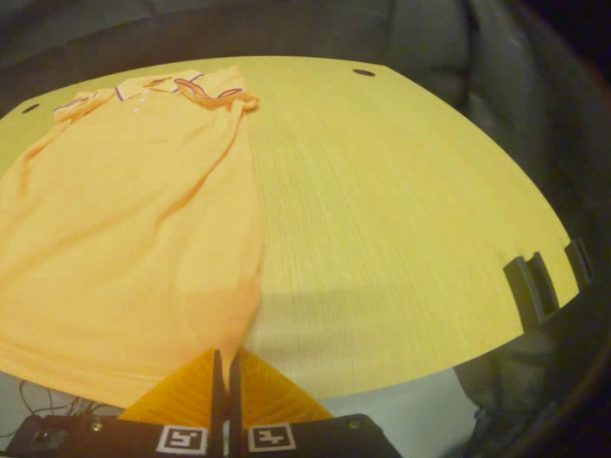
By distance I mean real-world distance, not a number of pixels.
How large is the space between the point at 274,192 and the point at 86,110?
365mm

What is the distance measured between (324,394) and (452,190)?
0.262 metres

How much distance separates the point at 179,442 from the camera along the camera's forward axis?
0.163ft

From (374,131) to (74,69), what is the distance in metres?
0.831

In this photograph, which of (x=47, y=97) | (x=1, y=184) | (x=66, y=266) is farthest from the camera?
(x=47, y=97)

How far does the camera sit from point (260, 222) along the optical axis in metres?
0.210

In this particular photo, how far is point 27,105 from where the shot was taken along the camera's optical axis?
385mm

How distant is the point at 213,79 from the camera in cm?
40.3

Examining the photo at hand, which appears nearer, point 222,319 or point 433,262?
point 222,319

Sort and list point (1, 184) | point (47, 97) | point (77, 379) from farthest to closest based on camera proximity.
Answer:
1. point (47, 97)
2. point (1, 184)
3. point (77, 379)

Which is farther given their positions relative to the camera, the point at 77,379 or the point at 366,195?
the point at 366,195

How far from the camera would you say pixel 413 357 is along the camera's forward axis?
6.18 inches

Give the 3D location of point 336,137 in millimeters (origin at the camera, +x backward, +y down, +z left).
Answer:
(-313, -121, -43)

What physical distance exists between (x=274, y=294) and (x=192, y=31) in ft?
2.476

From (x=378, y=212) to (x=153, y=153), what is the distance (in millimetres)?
235

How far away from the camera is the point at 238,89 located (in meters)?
0.312

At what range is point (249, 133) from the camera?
29.9cm

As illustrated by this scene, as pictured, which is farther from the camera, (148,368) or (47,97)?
(47,97)

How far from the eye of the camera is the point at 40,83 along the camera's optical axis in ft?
1.396

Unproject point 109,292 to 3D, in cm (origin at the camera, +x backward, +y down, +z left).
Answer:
(-14.5, 5.0, 12.8)

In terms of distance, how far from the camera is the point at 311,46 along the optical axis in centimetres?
59.8

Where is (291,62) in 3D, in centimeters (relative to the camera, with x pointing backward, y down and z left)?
(-55.3, -45.0, 0.0)

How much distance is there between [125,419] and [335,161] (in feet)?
0.929
